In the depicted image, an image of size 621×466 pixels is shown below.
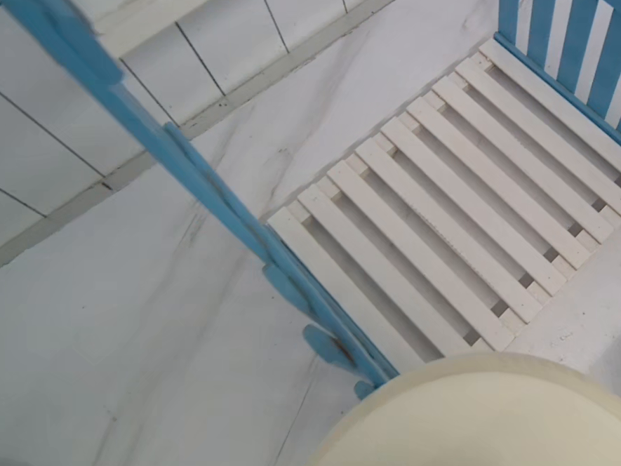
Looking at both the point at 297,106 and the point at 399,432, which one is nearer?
the point at 399,432

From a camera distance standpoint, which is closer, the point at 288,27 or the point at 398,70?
the point at 398,70

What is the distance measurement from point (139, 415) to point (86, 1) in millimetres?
316

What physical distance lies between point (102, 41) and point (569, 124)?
0.365 meters

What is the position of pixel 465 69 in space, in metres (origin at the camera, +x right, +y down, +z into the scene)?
(0.145, -0.146, 0.435)

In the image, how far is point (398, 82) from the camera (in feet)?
1.507

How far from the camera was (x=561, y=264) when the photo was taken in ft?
1.124

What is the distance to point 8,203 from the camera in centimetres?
50.1

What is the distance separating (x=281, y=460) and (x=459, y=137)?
28.3 cm

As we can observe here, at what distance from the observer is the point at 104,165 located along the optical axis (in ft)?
1.701

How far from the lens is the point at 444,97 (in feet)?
1.406

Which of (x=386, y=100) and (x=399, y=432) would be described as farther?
(x=386, y=100)

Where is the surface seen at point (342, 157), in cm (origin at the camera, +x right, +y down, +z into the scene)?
(3.2, -6.3, 44.6)

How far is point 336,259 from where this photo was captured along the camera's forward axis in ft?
1.319

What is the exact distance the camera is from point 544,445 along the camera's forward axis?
0.292ft

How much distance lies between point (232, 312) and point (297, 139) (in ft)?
0.509

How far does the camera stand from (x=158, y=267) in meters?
0.450
